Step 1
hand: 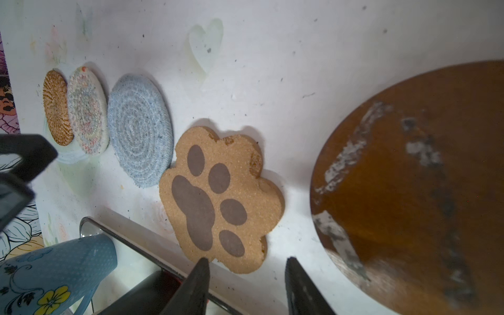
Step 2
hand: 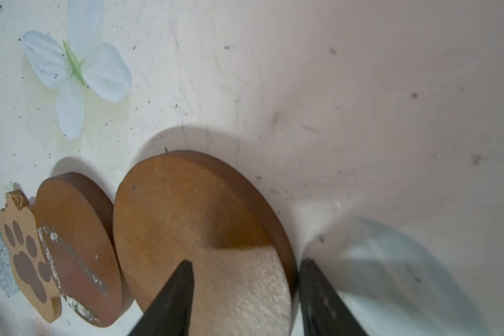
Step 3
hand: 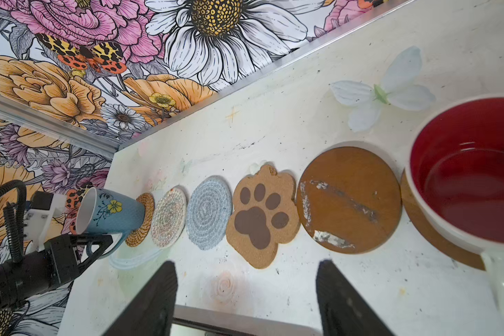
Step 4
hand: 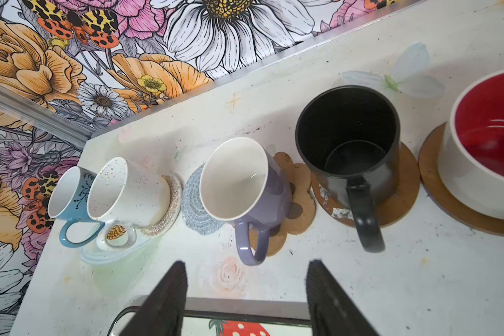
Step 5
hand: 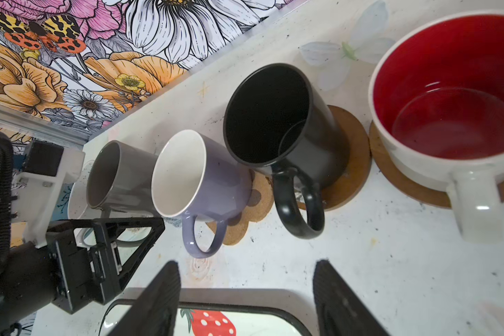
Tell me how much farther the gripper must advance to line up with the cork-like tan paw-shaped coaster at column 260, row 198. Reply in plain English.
The forward distance from the fingertips along the gripper's pointing direction to the cork-like tan paw-shaped coaster at column 260, row 198 is 16 cm.
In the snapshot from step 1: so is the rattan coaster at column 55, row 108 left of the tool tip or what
Yes
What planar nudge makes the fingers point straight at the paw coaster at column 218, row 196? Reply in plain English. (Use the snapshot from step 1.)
Pointing the fingers straight at the paw coaster at column 218, row 196 calls for a shift of 2 cm to the left and 0 cm up.
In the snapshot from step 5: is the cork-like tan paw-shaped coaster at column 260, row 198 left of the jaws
No
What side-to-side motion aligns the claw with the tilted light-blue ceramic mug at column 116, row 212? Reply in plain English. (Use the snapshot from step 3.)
Measured sideways from the fingers, the position of the tilted light-blue ceramic mug at column 116, row 212 is 24 cm to the left.
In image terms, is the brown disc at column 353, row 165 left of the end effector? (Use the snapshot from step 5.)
No
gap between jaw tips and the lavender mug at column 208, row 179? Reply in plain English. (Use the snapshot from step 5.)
Distance from the claw tips to the lavender mug at column 208, row 179 is estimated at 14 cm.
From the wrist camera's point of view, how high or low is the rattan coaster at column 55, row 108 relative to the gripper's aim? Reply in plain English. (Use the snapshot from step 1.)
The TCP, moving up or down in the tool frame to center on the rattan coaster at column 55, row 108, needs to go 4 cm up.
